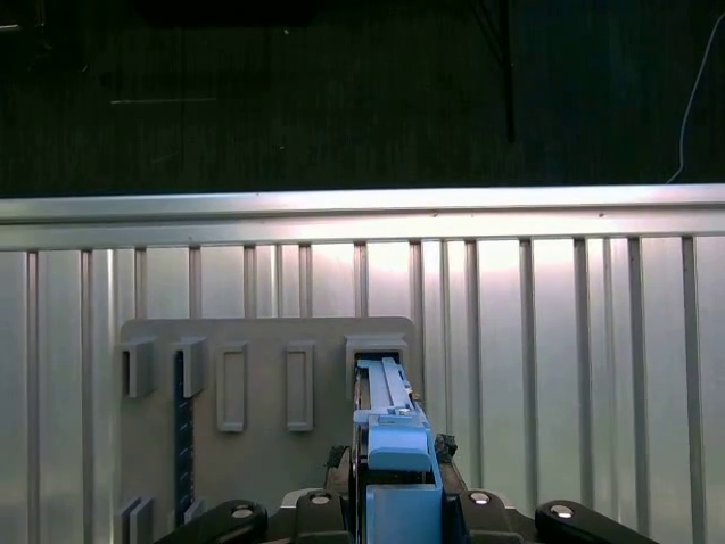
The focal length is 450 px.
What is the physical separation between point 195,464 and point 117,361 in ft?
0.29

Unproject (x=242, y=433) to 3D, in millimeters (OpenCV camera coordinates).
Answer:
(-82, 111, 308)

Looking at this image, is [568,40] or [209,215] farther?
[568,40]

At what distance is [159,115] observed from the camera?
1118 millimetres

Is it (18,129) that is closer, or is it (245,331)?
(245,331)

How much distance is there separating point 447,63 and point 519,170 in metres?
0.32

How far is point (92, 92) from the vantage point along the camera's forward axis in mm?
1118

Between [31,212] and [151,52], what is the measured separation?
0.99 m

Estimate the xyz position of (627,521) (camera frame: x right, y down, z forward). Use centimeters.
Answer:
(19.1, 18.0, 31.9)

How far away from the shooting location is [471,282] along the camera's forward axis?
0.33 metres

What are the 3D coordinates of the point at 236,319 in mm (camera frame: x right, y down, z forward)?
(-88, 33, 313)

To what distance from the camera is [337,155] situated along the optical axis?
112.1 cm

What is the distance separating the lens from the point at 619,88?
3.762 feet

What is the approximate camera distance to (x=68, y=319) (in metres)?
0.32

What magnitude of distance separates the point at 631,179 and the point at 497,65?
1.455ft

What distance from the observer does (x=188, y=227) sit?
0.32m

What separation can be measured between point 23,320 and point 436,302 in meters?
0.30

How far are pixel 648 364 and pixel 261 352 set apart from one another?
0.909 feet

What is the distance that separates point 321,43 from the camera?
1.13m

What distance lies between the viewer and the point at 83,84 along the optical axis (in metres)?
1.12

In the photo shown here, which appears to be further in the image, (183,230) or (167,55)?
(167,55)
